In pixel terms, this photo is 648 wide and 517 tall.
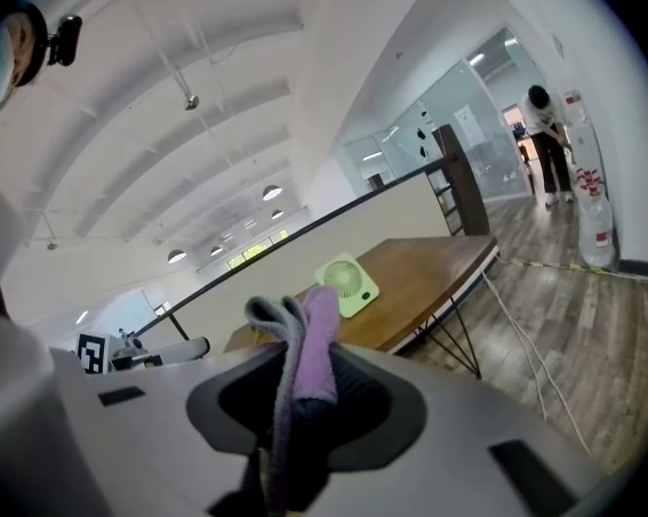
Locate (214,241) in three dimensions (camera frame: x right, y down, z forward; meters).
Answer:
(-4.097, -0.647, 5.723)

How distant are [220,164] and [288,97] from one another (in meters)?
2.276

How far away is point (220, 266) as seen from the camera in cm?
573.0

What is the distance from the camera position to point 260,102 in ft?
8.363

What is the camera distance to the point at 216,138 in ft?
9.162

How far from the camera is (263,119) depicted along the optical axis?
3056mm

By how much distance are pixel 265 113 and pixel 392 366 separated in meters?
4.447

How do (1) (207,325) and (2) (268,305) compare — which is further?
(1) (207,325)

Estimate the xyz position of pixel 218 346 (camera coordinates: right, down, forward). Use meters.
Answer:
(-0.569, 0.487, 0.788)

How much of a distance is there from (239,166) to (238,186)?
35.40 inches

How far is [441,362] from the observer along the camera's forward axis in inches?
32.74

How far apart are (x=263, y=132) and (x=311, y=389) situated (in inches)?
190.11

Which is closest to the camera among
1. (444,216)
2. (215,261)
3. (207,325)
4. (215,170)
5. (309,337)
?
(309,337)

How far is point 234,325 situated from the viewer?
2.642 ft

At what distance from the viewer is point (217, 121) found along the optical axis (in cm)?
244.2

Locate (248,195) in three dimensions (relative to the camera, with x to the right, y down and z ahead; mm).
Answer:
(-2569, -2173, 5397)

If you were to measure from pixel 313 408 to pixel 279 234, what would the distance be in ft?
21.625

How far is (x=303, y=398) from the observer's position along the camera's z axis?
76 mm

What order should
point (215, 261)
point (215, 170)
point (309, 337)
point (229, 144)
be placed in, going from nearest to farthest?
point (309, 337) → point (229, 144) → point (215, 170) → point (215, 261)

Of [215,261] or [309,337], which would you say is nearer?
[309,337]

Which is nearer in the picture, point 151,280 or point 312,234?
point 312,234

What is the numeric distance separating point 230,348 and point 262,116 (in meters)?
4.278

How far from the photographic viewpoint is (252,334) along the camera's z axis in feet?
2.201
